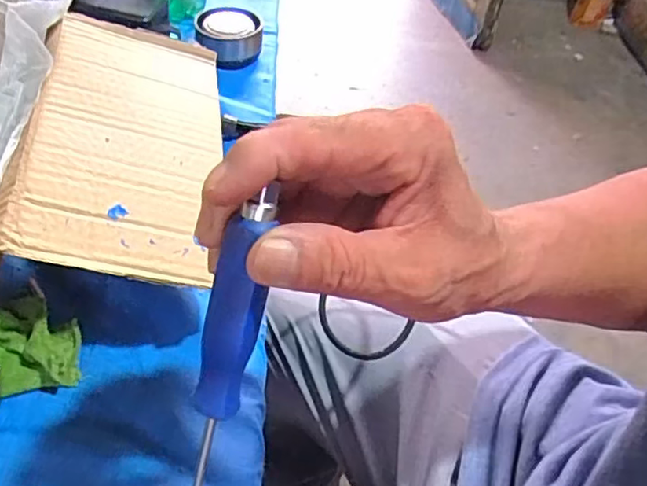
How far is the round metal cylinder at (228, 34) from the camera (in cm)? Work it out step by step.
Opposite edges: (195, 36), (263, 36)
True size ≈ 6.8 cm
Size in pixels = 263 − 195 = 68 px
Focal length ≈ 620 px
Distance from the camera = focal length × true size ÷ size in pixels = 620 × 6.8 ÷ 68 = 62.0 cm
